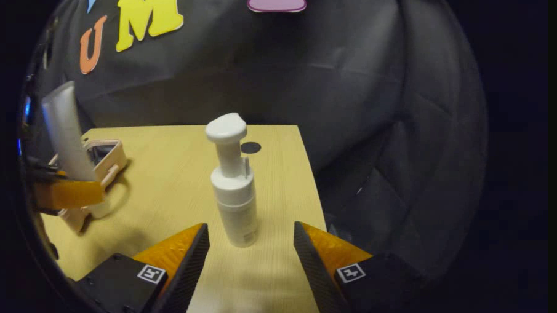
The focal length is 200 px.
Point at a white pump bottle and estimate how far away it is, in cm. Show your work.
Pixel: (233, 186)
Opposite edges: (212, 183), (253, 177)
Size in pixels = sqrt((253 - 212)**2 + (183 - 177)**2) = 41 px
Real size ~ 4.4 cm
Depth = focal length * real size / size in pixels = 200 * 4.4 / 41 = 21.5 cm
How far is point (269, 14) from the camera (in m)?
0.471
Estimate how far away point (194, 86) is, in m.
0.654
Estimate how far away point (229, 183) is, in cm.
20.4
